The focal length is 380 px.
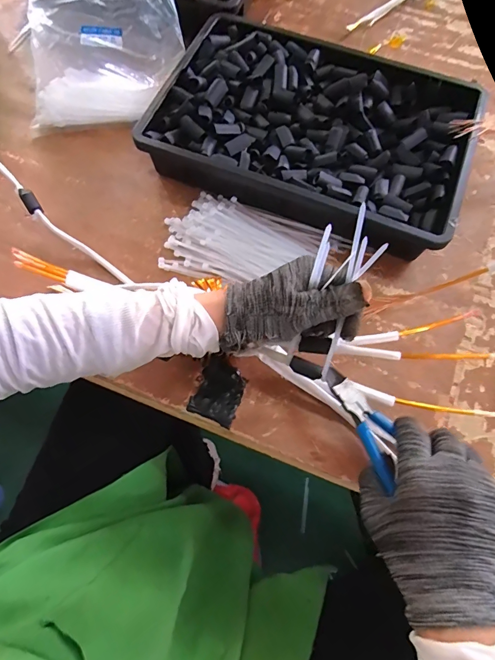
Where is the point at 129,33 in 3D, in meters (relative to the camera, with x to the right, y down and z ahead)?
(-0.159, -0.400, 0.513)

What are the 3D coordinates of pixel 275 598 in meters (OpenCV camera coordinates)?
(0.036, 0.348, 0.492)

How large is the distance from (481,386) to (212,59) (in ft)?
1.65

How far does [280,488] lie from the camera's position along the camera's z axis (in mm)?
1022

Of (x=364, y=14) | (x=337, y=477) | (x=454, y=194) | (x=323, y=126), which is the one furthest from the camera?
(x=364, y=14)

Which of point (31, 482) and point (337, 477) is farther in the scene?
point (31, 482)

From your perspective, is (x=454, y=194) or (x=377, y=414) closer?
(x=377, y=414)

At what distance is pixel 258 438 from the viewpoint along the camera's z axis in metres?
0.38

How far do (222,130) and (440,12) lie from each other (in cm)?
47.9

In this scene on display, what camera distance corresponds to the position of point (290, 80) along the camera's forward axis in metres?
0.48

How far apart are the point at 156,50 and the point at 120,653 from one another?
0.71m

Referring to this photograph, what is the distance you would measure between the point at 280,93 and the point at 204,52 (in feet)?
0.36

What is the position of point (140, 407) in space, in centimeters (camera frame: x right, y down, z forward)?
(-15.6, 11.4, 55.4)

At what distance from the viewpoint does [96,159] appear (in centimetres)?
49.5

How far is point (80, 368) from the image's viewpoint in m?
0.30

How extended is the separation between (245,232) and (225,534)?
43.2cm

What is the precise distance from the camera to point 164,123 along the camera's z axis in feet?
1.49

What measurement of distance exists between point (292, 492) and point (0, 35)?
1.11 metres

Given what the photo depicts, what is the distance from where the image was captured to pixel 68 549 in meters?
0.41

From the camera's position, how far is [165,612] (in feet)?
1.30

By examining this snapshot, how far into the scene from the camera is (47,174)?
0.49 metres

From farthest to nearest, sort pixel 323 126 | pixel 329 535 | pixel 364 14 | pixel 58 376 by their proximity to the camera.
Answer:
1. pixel 329 535
2. pixel 364 14
3. pixel 323 126
4. pixel 58 376

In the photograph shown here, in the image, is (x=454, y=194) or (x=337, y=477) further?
(x=454, y=194)
